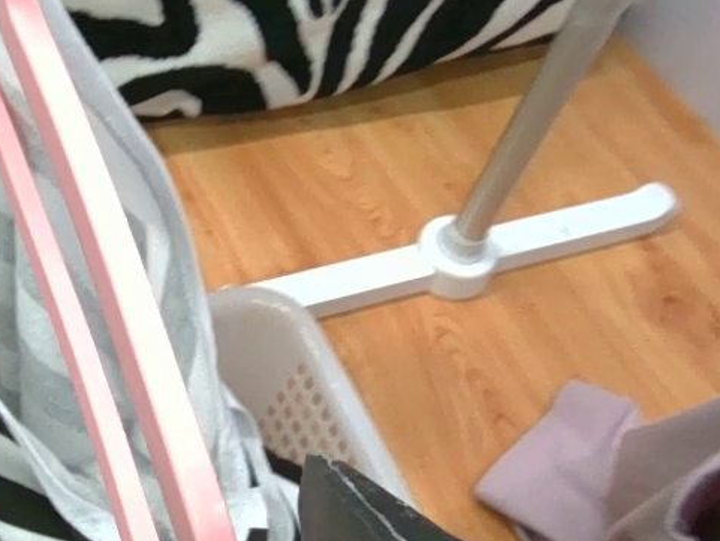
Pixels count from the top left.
the point at [677, 27]/the point at [219, 237] closer to camera: point at [219, 237]
the point at [403, 309] distance from viewpoint (meters): 0.72
camera distance the point at [571, 486] minus the point at [304, 366] (meters): 0.08
the point at [659, 264] z-depth (meters): 0.80
distance between the point at [571, 486] and the point at [304, 366] (meters): 0.19
camera depth of the point at [460, 298] (meters): 0.73
